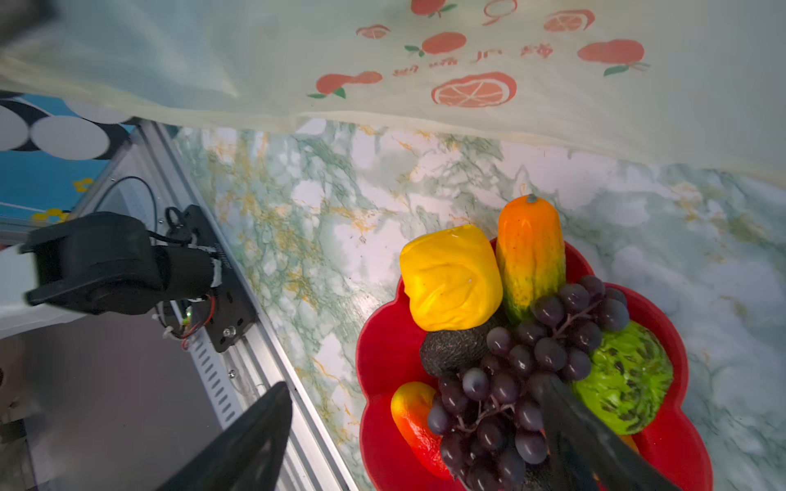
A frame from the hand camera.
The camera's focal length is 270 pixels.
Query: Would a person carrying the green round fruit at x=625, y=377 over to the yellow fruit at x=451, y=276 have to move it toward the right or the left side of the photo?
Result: Left.
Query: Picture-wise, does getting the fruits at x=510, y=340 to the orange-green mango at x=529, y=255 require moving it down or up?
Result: Up.
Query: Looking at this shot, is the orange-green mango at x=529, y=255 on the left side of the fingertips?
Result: No.
